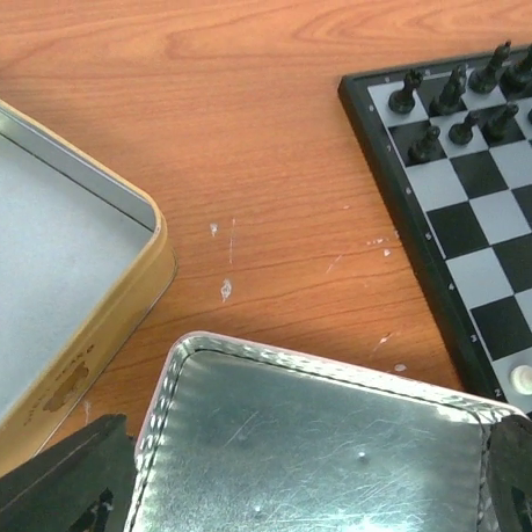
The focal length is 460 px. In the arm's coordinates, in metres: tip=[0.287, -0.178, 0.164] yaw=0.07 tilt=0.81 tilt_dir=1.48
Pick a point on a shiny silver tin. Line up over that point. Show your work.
Shiny silver tin: at (320, 451)
Going straight down, the gripper lands at: (263, 450)
Gap right in the picture ≈ 0.029 m
Gap up in the picture ≈ 0.000 m
Picture right, in the arm's axes = (cos(yaw), sin(yaw)) = (cos(0.07), sin(0.07)) = (0.998, 0.070)
Picture up, in the arm's axes = (-sin(yaw), cos(yaw)) = (-0.070, 0.998)
Move = gap right * picture right + gap up * picture up = 0.029 * (0.998, 0.070) + 0.000 * (-0.070, 0.998) = (0.029, 0.002) m
New position = tip + move = (0.287, -0.178) + (0.029, 0.002) = (0.316, -0.176) m
Length of the move = sqrt(0.029^2 + 0.002^2) = 0.029 m
Lined up before moving (within 0.02 m)? 0.029 >= 0.02, so no
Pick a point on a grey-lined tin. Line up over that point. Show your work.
Grey-lined tin: at (21, 267)
Going straight down, the gripper lands at: (263, 450)
Gap right in the picture ≈ -0.137 m
Gap up in the picture ≈ 0.093 m
Picture right, in the arm's axes = (cos(yaw), sin(yaw)) = (cos(0.07), sin(0.07)) = (0.998, 0.070)
Picture up, in the arm's axes = (-sin(yaw), cos(yaw)) = (-0.070, 0.998)
Move = gap right * picture right + gap up * picture up = -0.137 * (0.998, 0.070) + 0.093 * (-0.070, 0.998) = (-0.143, 0.083) m
New position = tip + move = (0.287, -0.178) + (-0.143, 0.083) = (0.144, -0.095) m
Length of the move = sqrt((-0.143)^2 + 0.083^2) = 0.165 m
Lined up before moving (within 0.02 m)? 0.165 >= 0.02, so no
